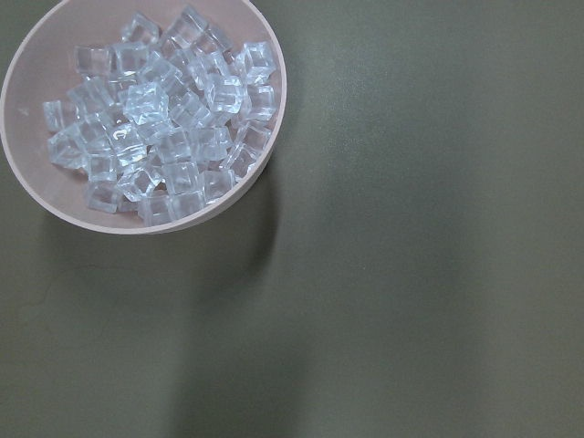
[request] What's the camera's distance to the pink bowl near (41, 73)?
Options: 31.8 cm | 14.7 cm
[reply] 31.8 cm
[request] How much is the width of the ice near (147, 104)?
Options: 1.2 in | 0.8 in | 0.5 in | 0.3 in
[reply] 1.2 in
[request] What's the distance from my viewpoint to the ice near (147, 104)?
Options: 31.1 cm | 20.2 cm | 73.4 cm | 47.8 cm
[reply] 31.1 cm
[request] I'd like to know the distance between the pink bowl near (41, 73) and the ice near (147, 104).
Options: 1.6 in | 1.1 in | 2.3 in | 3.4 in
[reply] 3.4 in
